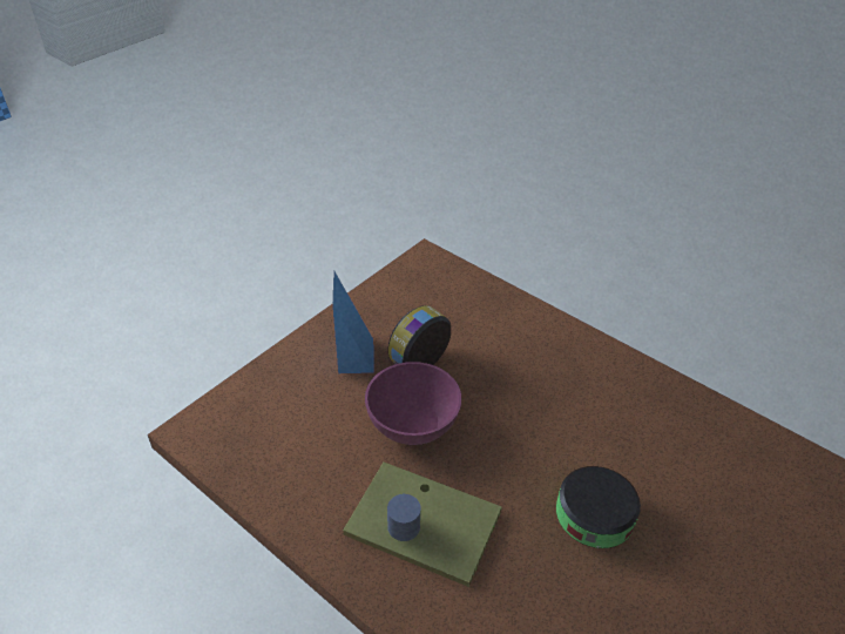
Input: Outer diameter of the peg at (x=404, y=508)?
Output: 0.034 m.
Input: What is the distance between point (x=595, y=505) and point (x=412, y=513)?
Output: 0.193 m.
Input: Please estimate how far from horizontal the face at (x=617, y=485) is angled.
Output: 0°.
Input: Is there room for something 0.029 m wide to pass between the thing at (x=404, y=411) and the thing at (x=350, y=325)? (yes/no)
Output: Yes.
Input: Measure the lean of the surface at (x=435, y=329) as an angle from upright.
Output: 1°.
